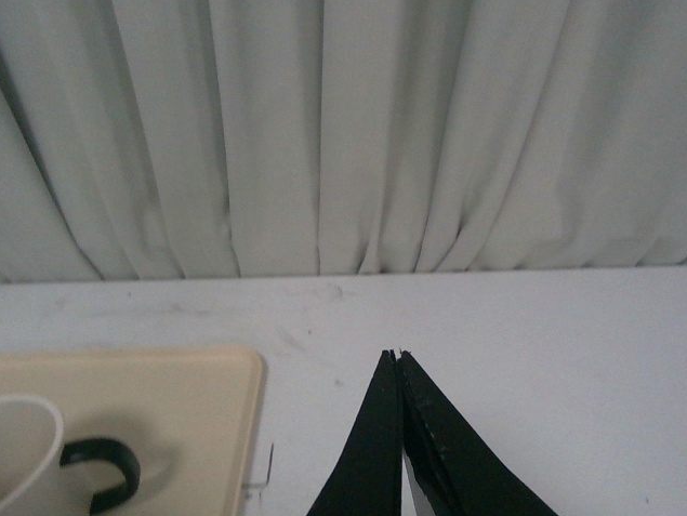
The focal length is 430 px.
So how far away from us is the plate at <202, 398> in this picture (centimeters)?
39.0 centimeters
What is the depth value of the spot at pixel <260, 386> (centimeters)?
40.4 centimeters
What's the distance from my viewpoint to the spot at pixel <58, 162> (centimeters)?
43.2 centimeters
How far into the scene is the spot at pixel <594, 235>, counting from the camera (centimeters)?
52.4 centimeters
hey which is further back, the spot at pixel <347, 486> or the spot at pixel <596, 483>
The spot at pixel <596, 483>
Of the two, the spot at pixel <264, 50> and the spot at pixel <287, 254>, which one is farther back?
The spot at pixel <287, 254>
